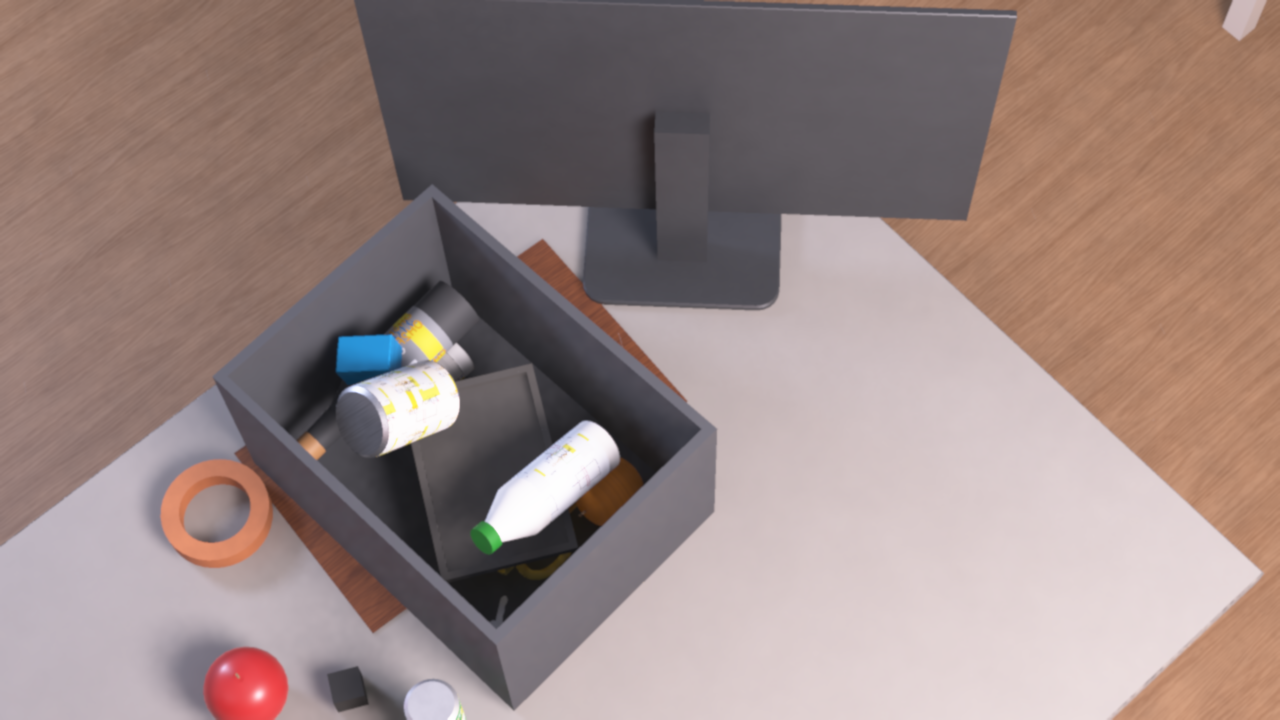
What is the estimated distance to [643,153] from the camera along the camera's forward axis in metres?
2.166

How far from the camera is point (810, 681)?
212.0 cm

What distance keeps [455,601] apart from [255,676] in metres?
0.260

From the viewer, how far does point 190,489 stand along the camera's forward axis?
2.202 metres

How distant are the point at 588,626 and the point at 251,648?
1.118 ft

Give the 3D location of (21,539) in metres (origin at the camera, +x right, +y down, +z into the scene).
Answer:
(-0.659, 0.191, 2.204)

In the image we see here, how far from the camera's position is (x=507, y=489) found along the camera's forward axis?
2016mm

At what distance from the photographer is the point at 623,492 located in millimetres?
2099

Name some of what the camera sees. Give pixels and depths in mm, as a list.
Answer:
- monitor [688,123]: 2082 mm
- can [397,408]: 2042 mm

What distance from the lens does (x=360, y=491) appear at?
221.5 centimetres

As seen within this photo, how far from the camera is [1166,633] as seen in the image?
2.134 m

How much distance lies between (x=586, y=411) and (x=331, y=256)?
89.9 centimetres

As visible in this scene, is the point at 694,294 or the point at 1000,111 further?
the point at 1000,111

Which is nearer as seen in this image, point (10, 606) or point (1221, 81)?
point (10, 606)

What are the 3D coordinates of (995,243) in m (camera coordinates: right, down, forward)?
(0.519, -0.170, 3.018)

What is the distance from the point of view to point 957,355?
2.276 metres

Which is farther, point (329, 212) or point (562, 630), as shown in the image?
point (329, 212)

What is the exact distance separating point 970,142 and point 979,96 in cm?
8.6
